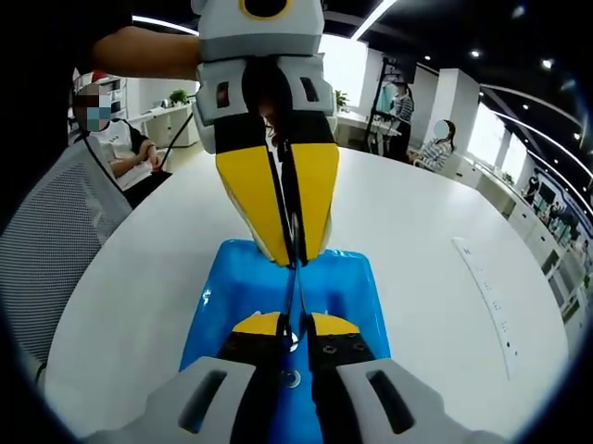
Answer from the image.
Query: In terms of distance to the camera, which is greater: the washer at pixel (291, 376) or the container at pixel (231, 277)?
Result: the container
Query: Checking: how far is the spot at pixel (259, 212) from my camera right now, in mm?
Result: approx. 70 mm
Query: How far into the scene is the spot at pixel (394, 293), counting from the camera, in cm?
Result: approx. 19.3 cm
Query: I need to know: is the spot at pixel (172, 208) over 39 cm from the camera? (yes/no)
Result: no
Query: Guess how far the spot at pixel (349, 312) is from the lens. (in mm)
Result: approx. 157 mm
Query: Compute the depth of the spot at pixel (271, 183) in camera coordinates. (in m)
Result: approx. 0.071 m
